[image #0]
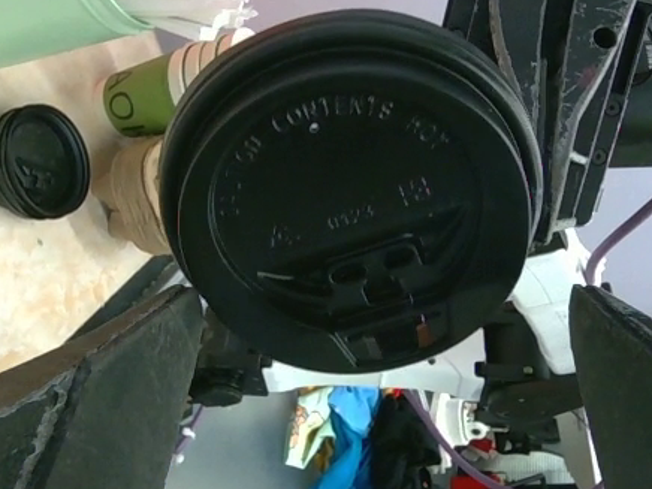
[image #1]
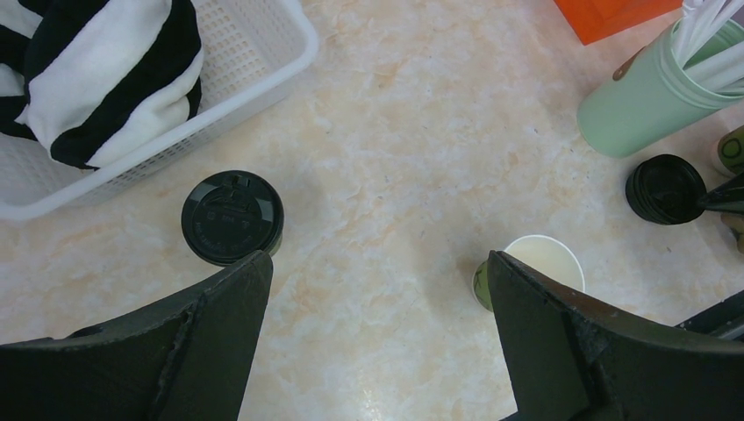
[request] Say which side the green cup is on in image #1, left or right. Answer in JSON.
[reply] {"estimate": "right"}
